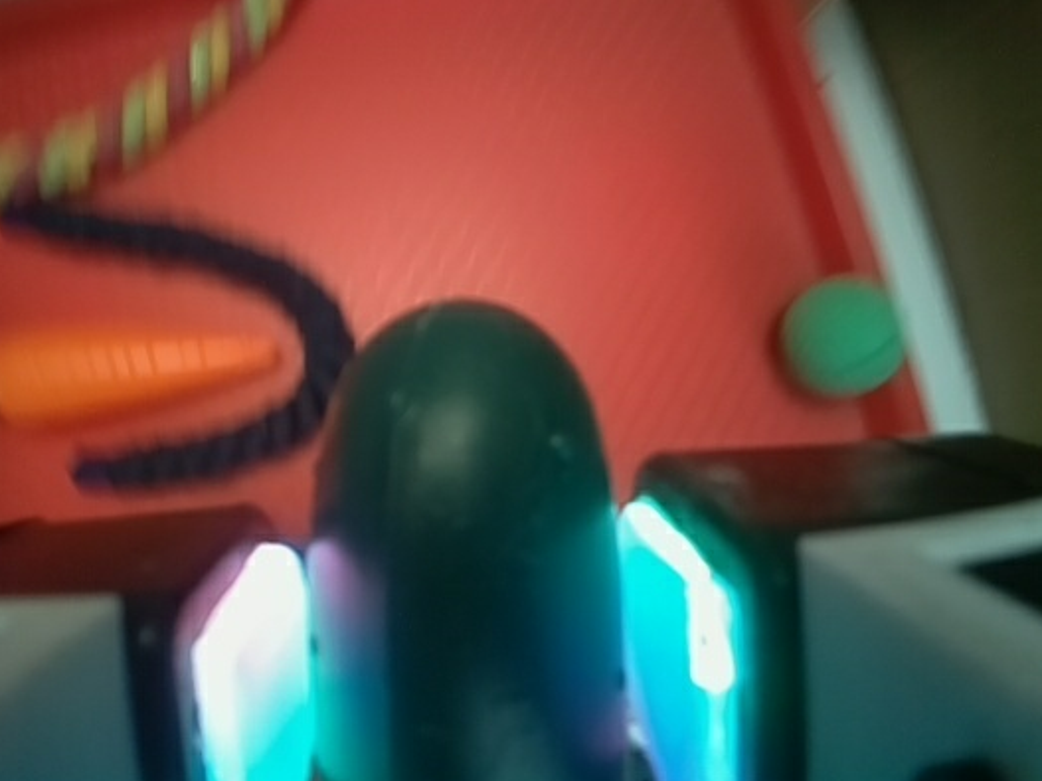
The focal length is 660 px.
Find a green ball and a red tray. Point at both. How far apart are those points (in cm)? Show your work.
Green ball: pixel (841, 333), depth ≈ 21.7 cm
Red tray: pixel (538, 103), depth ≈ 24.8 cm
Gap across the image ≈ 13.2 cm
Depth gap = 24.8 - 21.7 = 3.1 cm
Distance = √(gap across the image² + depth gap²) = √(13.2² + 3.1²) = 13.6 cm
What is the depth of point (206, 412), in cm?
22.4
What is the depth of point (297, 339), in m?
0.228
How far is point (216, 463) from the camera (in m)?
0.211
